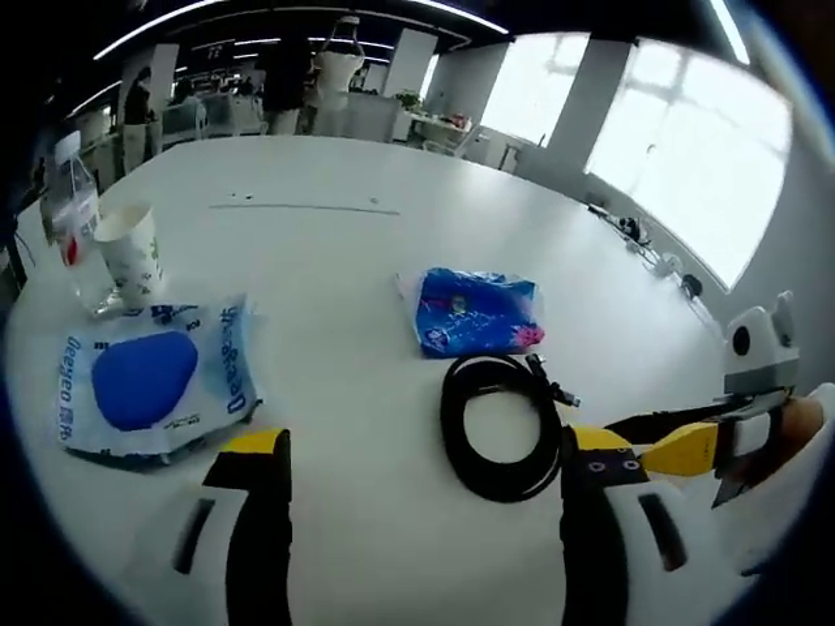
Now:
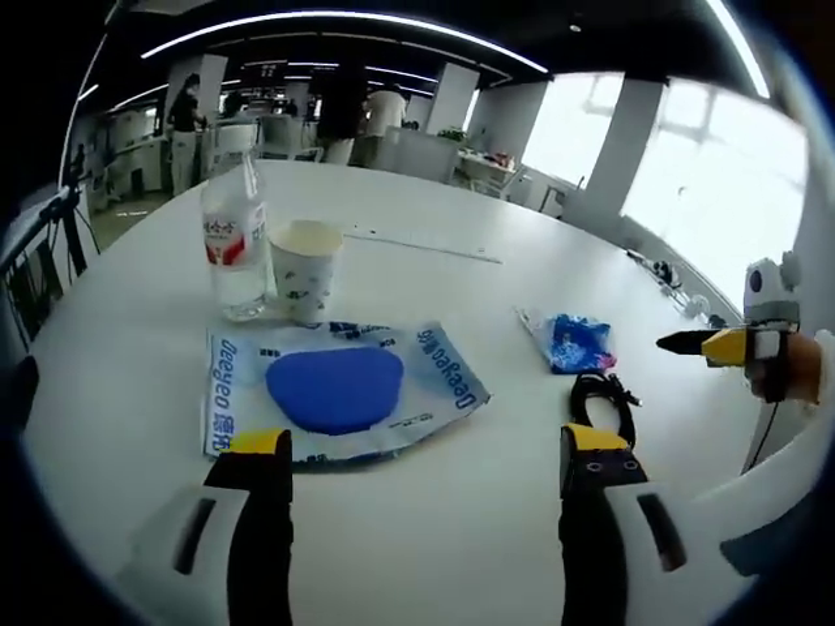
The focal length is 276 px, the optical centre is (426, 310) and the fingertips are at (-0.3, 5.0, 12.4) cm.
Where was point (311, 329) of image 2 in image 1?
[134, 316]
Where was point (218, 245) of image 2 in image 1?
[63, 248]
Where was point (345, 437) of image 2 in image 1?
[129, 434]
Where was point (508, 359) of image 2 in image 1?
[367, 335]
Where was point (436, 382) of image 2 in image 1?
[218, 375]
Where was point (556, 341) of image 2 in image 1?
[434, 308]
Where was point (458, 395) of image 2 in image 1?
[233, 394]
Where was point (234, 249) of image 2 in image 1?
[71, 249]
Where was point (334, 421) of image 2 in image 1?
[125, 417]
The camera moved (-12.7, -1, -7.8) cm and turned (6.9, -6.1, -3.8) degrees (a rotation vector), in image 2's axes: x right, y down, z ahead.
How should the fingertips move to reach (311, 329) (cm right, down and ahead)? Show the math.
Match in image 1: (134, 316)
Lens distortion: too large to triangulate
Depth by eye ~ 23.4 cm
Right of the camera ~ -10.4 cm
Down from the camera ~ 1.7 cm
Offset = (right, down, depth) - fingertips = (-10.4, 1.7, 23.4) - (-0.3, 5.0, 12.4) = (-10.1, -3.3, 11.0) cm
If I closed now, would that point be between the fingertips? no
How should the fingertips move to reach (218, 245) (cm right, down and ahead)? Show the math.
Match in image 1: (63, 248)
Lens distortion: too large to triangulate
Depth by eye ~ 17.1 cm
Right of the camera ~ -16.7 cm
Down from the camera ~ -5.2 cm
Offset = (right, down, depth) - fingertips = (-16.7, -5.2, 17.1) - (-0.3, 5.0, 12.4) = (-16.4, -10.2, 4.7) cm
If I closed now, would that point be between the fingertips? no
